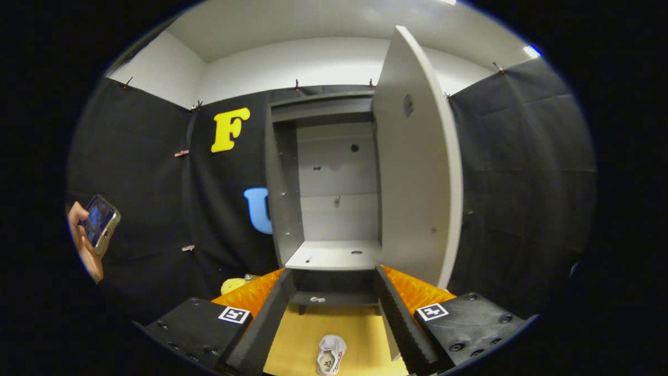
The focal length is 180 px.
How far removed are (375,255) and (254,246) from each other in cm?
69.7

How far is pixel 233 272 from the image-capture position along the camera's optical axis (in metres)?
0.921

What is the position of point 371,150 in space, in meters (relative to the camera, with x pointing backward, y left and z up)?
(-0.777, -0.164, 0.189)

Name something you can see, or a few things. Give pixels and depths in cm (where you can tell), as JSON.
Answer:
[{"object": "yellow floor", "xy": [307, 336]}, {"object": "phone", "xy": [101, 221]}, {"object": "small white shoe", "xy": [330, 354]}, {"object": "grey shoe cabinet", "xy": [285, 206], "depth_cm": 62.4}]

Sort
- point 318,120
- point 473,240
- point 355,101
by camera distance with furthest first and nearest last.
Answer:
point 473,240 > point 318,120 > point 355,101

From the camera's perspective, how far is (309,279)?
0.698 metres

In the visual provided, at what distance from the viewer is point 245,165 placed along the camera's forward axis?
93.3 cm

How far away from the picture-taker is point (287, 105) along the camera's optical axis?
0.533 m

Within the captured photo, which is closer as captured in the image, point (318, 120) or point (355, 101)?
point (355, 101)

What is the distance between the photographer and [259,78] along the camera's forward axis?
98.1cm

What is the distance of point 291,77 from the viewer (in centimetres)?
98.6

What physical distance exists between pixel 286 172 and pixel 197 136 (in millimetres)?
828

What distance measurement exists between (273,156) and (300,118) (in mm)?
168

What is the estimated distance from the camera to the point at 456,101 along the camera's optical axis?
0.910 m

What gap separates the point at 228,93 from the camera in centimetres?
97.2

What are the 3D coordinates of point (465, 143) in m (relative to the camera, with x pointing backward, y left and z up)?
(-0.925, -0.837, 0.334)

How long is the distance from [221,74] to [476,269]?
7.989ft

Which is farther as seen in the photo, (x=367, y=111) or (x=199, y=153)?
(x=199, y=153)
